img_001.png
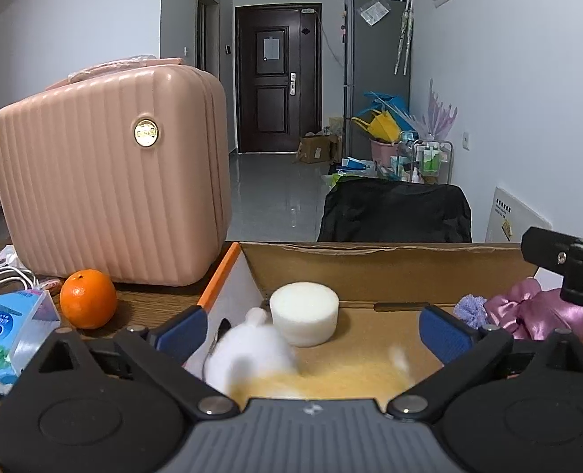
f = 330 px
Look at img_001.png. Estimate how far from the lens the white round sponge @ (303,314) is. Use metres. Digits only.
0.272

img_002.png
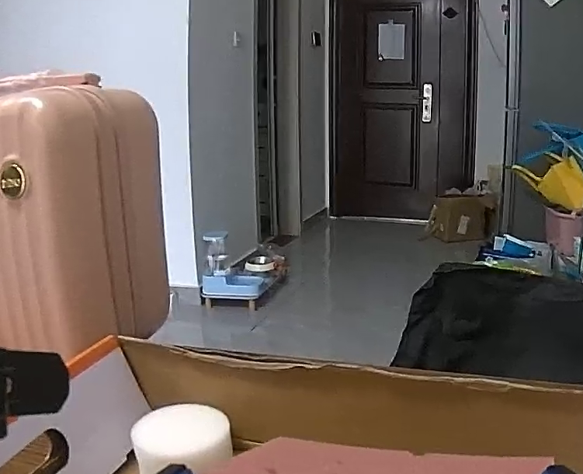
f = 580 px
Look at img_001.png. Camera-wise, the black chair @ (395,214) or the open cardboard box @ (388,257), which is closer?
open cardboard box

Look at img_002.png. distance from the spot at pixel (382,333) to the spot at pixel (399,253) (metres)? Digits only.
1.296

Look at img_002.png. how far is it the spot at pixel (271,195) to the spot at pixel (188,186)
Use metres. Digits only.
1.074

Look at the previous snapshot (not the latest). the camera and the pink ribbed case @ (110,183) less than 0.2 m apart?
Nope

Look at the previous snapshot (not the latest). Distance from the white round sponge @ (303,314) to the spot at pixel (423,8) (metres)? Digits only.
2.588

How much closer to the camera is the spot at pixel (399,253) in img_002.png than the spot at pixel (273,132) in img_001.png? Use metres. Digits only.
0.711

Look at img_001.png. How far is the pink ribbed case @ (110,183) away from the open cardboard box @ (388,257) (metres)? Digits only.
0.278

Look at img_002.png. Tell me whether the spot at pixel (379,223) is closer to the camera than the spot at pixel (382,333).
Nope

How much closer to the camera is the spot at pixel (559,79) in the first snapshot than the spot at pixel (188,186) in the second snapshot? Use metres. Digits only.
2.037

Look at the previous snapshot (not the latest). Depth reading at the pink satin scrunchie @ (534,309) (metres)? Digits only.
0.165

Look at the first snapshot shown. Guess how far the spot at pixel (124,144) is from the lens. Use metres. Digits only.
0.277

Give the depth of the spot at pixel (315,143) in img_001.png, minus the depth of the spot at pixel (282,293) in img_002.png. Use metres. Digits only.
0.847

